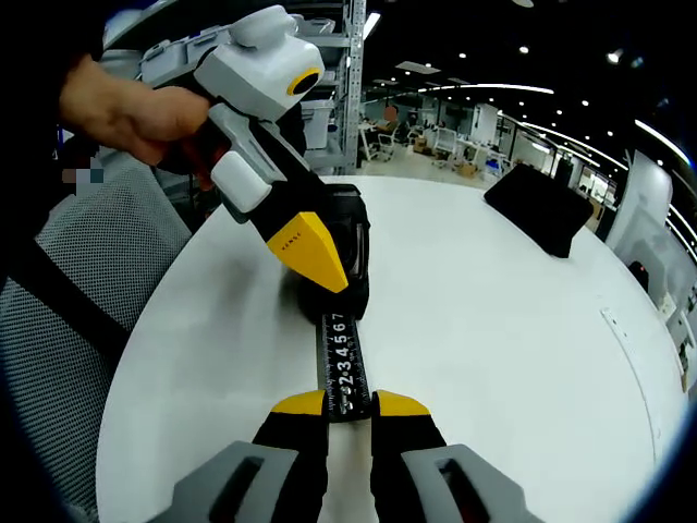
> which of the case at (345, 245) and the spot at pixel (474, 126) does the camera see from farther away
The spot at pixel (474, 126).
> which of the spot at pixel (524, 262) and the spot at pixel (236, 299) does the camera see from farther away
The spot at pixel (524, 262).
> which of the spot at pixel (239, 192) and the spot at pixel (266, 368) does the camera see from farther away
The spot at pixel (266, 368).
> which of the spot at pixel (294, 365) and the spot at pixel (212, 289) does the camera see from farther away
The spot at pixel (212, 289).
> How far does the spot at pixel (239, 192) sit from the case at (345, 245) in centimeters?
Approx. 7.4 cm.
